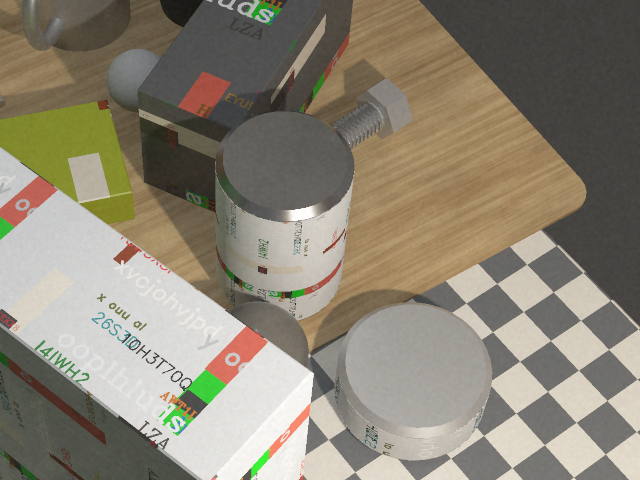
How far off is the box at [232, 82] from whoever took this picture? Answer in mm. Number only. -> 818
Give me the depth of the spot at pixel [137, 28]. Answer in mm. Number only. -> 956
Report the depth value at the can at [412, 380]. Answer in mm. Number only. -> 780
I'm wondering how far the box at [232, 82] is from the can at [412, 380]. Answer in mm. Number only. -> 197
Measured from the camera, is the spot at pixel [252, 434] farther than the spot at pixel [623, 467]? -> No
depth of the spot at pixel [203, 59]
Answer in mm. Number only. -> 827
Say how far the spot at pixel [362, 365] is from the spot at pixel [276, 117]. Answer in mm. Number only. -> 142
